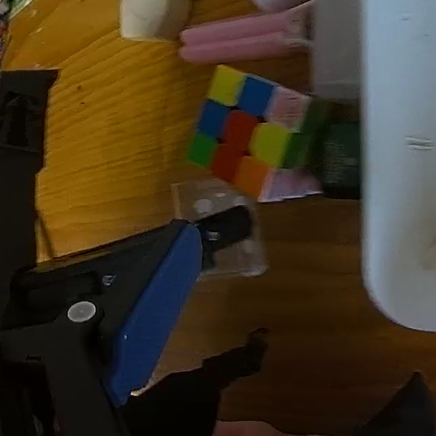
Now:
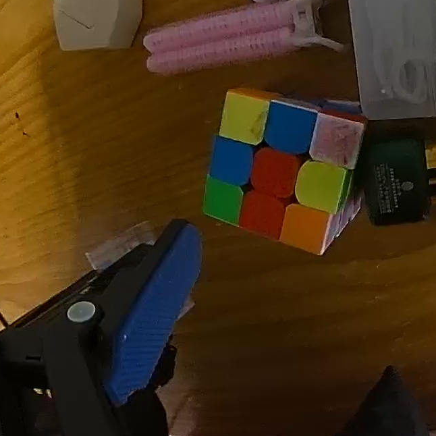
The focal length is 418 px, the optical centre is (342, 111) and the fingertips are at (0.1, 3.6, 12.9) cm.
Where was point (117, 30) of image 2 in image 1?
[164, 24]
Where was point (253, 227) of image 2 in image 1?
[218, 173]
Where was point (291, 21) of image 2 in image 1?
[286, 26]
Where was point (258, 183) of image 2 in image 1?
[227, 138]
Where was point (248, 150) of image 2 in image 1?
[225, 110]
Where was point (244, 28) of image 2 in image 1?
[252, 29]
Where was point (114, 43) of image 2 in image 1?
[161, 35]
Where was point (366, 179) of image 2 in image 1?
[320, 152]
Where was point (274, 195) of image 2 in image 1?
[236, 148]
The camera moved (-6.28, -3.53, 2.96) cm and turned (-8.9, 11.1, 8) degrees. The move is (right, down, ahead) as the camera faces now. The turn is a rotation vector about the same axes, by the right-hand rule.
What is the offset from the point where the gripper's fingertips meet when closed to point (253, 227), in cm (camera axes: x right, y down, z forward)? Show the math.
In image 1: (218, 173)
Lens distortion: small
Corrected for the turn = (218, 173) rotated by (8.9, -11.1, -8) degrees = (132, 133)
Shift in x = 132 − 253 = -121 px
Pixels from centre = 132 − 342 = -210 px
Depth = (focal length × move right − pixels from centre × move ahead) / shift = (418 × (-6.28) − (-210) × 2.96) / (-121) = (-2625.04 − (-621.6)) / (-121) = -2003.44 / (-121) = 16.6 cm
Right of the camera ≈ -3.7 cm
Down from the camera ≈ 4.8 cm
Offset = (right, down, depth) − fingertips = (-3.7, 4.8, 16.6) − (0.1, 3.6, 12.9) = (-3.8, 1.2, 3.7) cm
Is that point where the fingertips would close? no
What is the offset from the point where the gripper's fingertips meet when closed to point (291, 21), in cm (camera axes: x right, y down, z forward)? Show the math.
In image 1: (286, 26)
Lens distortion: small
Corrected for the turn = (286, 26) rotated by (8.9, -11.1, -8) degrees = (178, -35)
Shift in x = 178 − 291 = -113 px
Pixels from centre = 178 − 342 = -164 px
Depth = (focal length × move right − pixels from centre × move ahead) / shift = (418 × (-6.28) − (-164) × 2.96) / (-113) = (-2625.04 − (-485.44)) / (-113) = -2139.6 / (-113) = 18.9 cm
Right of the camera = (x − centre x) × depth / focal length = (291 − 342) × 18.9 / 418 = -2.3 cm
Down from the camera = (y − centre y) × depth / focal length = (21 − 111) × 18.9 / 418 = -4.1 cm
Offset = (right, down, depth) − fingertips = (-2.3, -4.1, 18.9) − (0.1, 3.6, 12.9) = (-2.4, -7.7, 6.0) cm
Is that point where the fingertips would close? no
